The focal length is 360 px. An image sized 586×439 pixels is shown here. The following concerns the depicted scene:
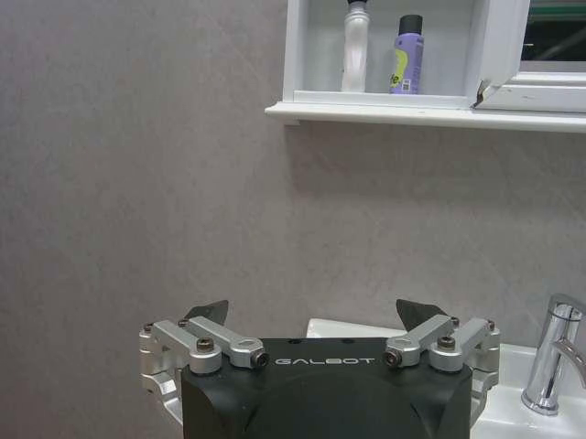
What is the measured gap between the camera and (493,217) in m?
0.607

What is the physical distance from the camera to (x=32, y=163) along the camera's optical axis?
74.6cm

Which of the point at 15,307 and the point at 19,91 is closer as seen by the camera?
the point at 19,91

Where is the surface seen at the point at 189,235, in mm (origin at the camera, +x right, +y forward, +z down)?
(-211, 716, 22)

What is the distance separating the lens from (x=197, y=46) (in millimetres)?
654

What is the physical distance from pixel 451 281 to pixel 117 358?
2.372 feet

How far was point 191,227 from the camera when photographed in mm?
713

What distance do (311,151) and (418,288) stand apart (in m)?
0.316

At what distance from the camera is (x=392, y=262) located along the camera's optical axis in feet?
2.138

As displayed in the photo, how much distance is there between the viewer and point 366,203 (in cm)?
64.4

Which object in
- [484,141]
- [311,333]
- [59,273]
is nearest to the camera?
[484,141]

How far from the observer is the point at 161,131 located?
2.266ft

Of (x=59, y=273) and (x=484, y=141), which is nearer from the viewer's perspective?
(x=484, y=141)

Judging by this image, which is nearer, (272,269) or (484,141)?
(484,141)

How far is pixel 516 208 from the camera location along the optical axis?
1.961 feet

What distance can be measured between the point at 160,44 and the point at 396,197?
51.9 centimetres

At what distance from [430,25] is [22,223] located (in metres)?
0.901

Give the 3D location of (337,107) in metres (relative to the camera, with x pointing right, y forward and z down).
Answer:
(0.062, 0.527, -0.172)

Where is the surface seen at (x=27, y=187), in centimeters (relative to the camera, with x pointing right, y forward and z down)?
(-57.4, 75.7, -7.8)

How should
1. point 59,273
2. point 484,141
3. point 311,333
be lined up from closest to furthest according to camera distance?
point 484,141
point 311,333
point 59,273

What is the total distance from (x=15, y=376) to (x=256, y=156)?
0.795 m

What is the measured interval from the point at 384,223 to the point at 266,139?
0.263m

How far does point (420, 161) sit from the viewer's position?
2.018 ft
